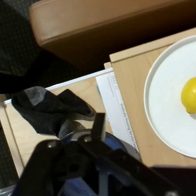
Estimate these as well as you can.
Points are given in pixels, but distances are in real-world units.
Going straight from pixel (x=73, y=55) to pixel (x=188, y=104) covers 413 millimeters.
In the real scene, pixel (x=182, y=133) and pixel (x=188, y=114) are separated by 45 millimeters, point to point.
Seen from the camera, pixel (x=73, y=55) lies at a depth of 661 millimeters.
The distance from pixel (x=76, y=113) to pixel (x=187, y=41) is 293 millimeters.
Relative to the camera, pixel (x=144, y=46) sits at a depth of 426 millimeters.
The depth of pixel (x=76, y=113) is 481 millimeters.
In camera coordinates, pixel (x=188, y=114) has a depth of 417 millimeters.
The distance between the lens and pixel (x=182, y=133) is 420 millimeters.
